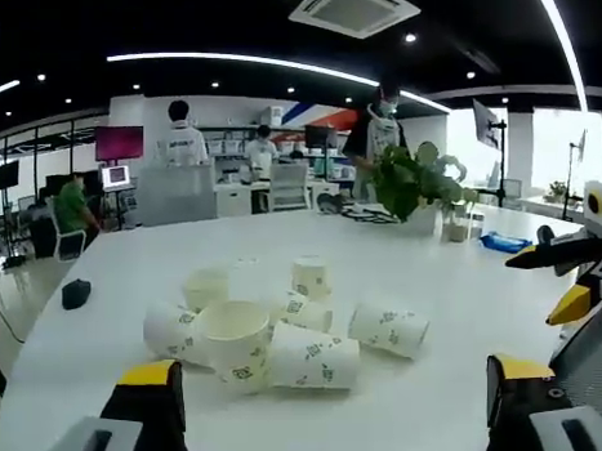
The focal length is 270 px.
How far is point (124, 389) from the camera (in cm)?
6.4
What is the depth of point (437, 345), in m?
0.325
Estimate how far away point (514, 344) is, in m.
0.305
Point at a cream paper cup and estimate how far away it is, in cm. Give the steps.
Position in the image: (310, 273)
Opposite edges: (293, 277), (328, 277)
Span in pixels = 328 − 293 = 35 px
Actual span ≈ 5.0 cm
Distance from the camera = focal length × actual span / span in pixels = 270 × 5.0 / 35 = 38.6 cm
